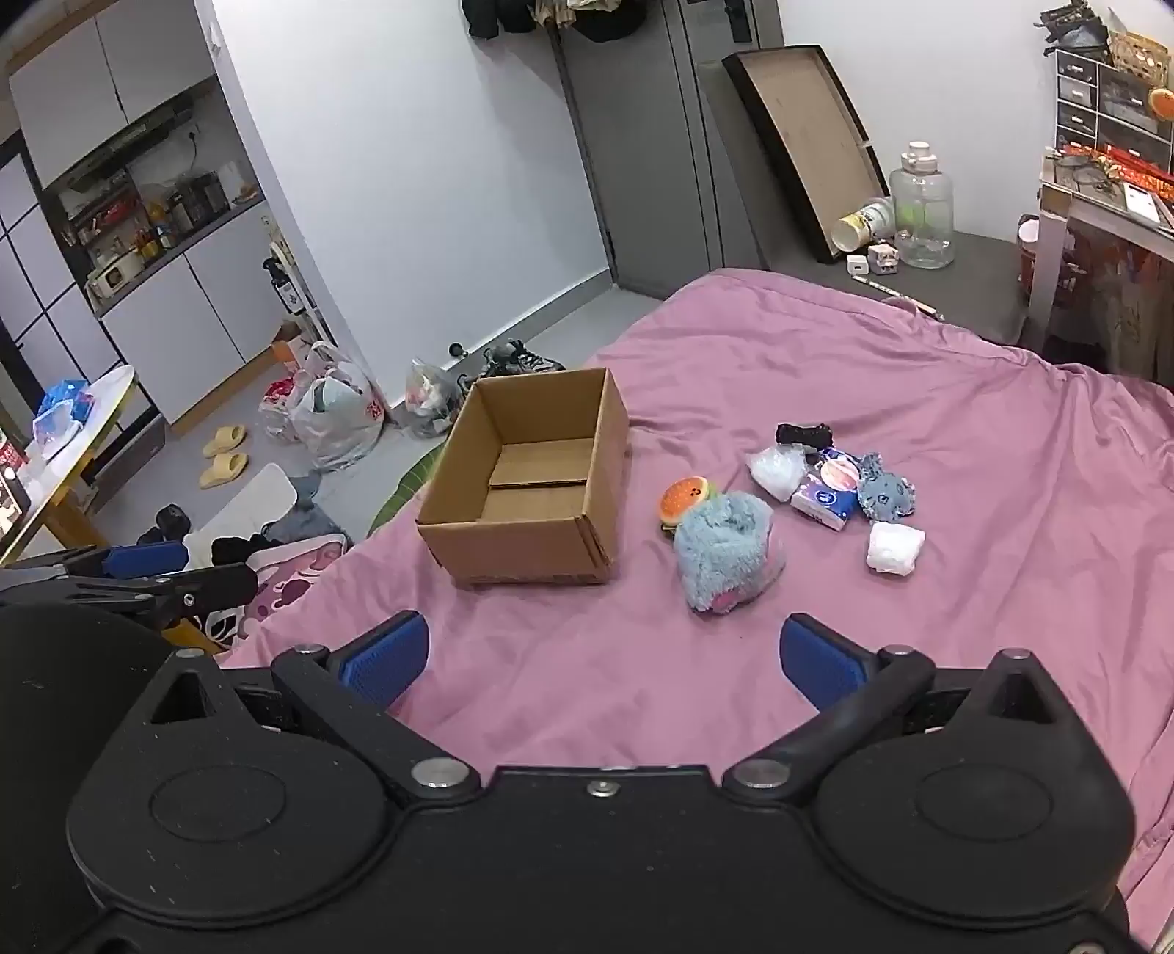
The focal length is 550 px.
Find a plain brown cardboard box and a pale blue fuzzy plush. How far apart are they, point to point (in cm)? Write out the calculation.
Plain brown cardboard box: at (527, 481), depth: about 60.6 cm
Pale blue fuzzy plush: at (723, 534), depth: about 42.4 cm
Gap across the image: about 18.3 cm
Depth gap = 60.6 - 42.4 = 18.2 cm
Total distance = sqrt(gap across the image^2 + depth gap^2) = sqrt(18.3^2 + 18.2^2) = 25.8 cm
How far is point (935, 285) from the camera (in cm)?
77.0
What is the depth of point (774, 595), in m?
0.433
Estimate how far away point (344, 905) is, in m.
0.034
